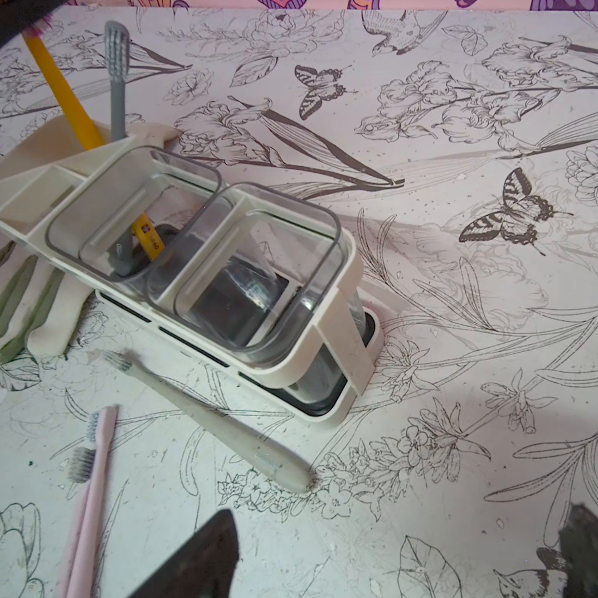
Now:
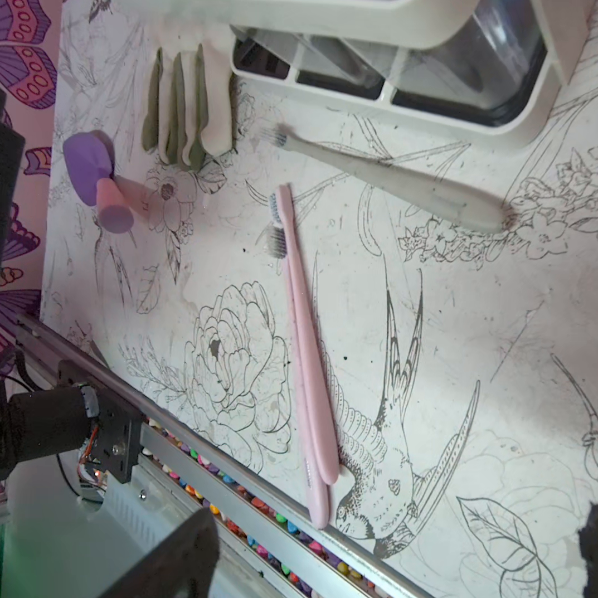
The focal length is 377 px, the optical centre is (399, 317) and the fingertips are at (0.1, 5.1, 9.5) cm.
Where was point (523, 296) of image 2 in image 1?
[314, 550]
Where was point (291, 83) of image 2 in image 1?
[153, 328]
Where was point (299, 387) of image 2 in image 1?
out of view
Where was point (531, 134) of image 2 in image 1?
[335, 422]
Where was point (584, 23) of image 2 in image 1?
[371, 364]
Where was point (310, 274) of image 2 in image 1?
[111, 504]
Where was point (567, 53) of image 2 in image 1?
[360, 381]
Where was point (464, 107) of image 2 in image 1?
[291, 397]
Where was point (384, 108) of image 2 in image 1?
[231, 375]
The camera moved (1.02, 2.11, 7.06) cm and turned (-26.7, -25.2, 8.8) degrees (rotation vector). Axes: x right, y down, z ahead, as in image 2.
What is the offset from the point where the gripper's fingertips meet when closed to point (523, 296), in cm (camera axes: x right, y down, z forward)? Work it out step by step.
In image 1: (314, 550)
Lens distortion: small, but non-square pixels can throw off triangulation
Estimated depth ≈ 17.4 cm
Right of the camera = (x − centre x) × depth ÷ focal length = (523 − 399) × 17.4 ÷ 377 = 5.7 cm
Down from the camera = (y − centre y) × depth ÷ focal length = (296 − 317) × 17.4 ÷ 377 = -1.0 cm
From the fingertips = (right, down, depth) − fingertips = (5.7, -1.0, 17.4) − (0.1, 5.1, 9.5) = (5.6, -6.1, 7.9) cm
Between the fingers? no
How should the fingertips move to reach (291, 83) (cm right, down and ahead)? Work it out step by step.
In image 1: (153, 328)
Lens distortion: small, but non-square pixels can throw off triangulation
Estimated depth ≈ 23.1 cm
Right of the camera ≈ -6.6 cm
Down from the camera ≈ -13.3 cm
From the fingertips = (right, down, depth) − fingertips = (-6.6, -13.3, 23.1) − (0.1, 5.1, 9.5) = (-6.7, -18.4, 13.6) cm
Between the fingers? no
